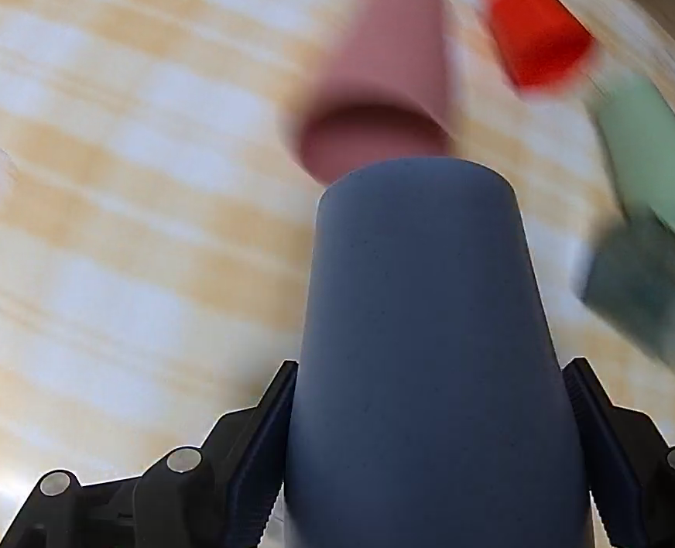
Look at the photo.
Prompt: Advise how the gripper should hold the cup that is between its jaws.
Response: Gently and evenly, without squashing it

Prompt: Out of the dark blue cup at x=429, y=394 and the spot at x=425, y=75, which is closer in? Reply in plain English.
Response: Looks like the dark blue cup at x=429, y=394.

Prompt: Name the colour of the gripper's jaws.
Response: The gripper's jaws are black.

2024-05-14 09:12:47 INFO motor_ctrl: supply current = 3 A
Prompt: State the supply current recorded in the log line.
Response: The recorded supply current is 3 A.

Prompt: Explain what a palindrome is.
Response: A palindrome is a word or phrase that reads the same forwards and backwards.

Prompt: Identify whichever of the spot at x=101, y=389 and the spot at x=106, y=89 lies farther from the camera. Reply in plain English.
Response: The spot at x=106, y=89 is deeper.

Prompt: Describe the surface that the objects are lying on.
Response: A checked tablecloth

